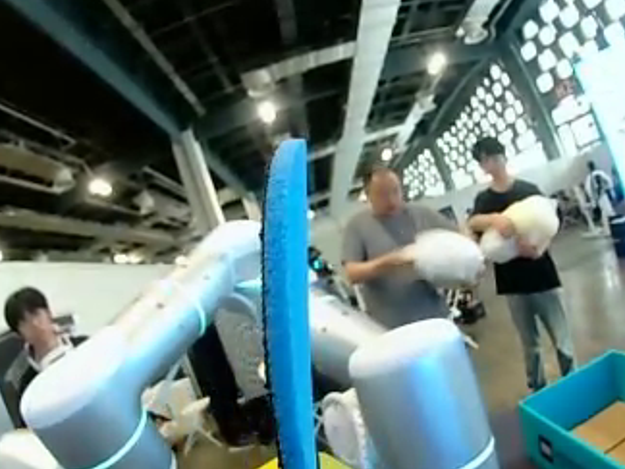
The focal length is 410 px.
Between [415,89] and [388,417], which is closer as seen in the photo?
[388,417]

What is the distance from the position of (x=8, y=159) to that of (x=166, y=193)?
2.976m

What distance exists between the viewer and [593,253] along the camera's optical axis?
219.43 inches

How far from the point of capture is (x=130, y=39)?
151.33 inches

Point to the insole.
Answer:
(288, 315)

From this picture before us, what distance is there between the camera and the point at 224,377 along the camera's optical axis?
3.560 meters

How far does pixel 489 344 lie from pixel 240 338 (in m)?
2.502

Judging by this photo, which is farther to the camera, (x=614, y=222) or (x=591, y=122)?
(x=591, y=122)

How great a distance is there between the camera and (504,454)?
76.5 cm

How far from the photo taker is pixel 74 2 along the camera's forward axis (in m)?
2.902

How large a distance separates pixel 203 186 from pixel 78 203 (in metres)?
1.940

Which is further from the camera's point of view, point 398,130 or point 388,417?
point 398,130

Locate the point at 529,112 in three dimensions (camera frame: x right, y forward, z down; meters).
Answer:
(3.761, 6.237, -2.289)

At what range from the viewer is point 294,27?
4687 mm

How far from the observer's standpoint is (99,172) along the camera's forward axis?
5206 mm

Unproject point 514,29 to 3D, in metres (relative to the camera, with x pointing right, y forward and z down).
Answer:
(3.486, 5.924, -3.780)

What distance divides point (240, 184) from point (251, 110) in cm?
137.1

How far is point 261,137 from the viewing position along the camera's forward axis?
653.4 centimetres
